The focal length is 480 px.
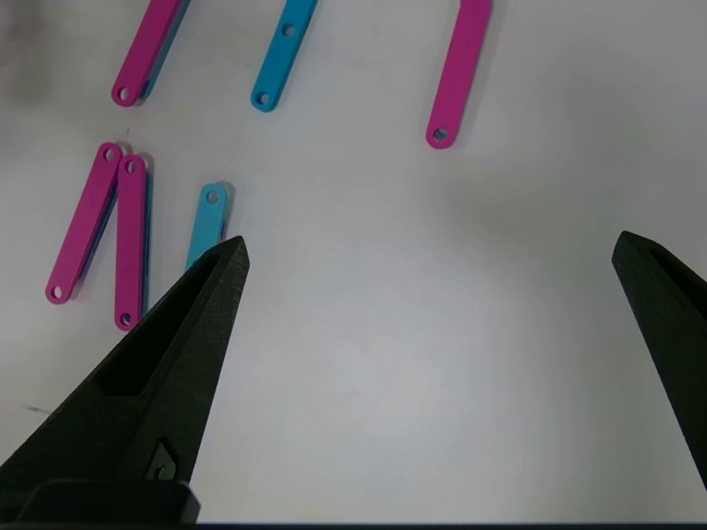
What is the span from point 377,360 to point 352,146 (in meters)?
0.148

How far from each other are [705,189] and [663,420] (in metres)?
0.147

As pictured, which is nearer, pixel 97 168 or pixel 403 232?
pixel 403 232

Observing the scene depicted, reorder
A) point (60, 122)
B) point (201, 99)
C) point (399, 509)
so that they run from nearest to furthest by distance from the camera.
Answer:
1. point (399, 509)
2. point (201, 99)
3. point (60, 122)

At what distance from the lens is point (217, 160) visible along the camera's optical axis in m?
0.359

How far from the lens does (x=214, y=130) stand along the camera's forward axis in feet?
1.179

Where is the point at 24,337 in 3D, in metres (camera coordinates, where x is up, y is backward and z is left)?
(-0.058, -0.402, 0.260)

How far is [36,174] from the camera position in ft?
1.304

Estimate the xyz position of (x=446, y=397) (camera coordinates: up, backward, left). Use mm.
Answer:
(-89, -315, -63)

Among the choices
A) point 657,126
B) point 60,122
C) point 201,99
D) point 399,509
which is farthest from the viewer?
point 60,122

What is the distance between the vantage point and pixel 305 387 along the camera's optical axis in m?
0.340

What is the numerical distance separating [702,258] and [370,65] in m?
0.249

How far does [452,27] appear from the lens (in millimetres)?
318

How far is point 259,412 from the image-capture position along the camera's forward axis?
348 mm

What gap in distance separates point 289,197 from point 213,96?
3.74 inches

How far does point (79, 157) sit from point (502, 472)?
387mm

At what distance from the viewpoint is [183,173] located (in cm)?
36.6

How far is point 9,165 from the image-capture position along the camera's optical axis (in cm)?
40.4

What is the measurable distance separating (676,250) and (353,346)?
21.7 centimetres

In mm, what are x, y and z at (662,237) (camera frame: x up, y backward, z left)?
(17, -284, -194)

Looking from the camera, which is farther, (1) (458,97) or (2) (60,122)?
(2) (60,122)

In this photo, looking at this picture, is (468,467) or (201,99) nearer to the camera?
(468,467)

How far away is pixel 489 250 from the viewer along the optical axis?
0.310 meters
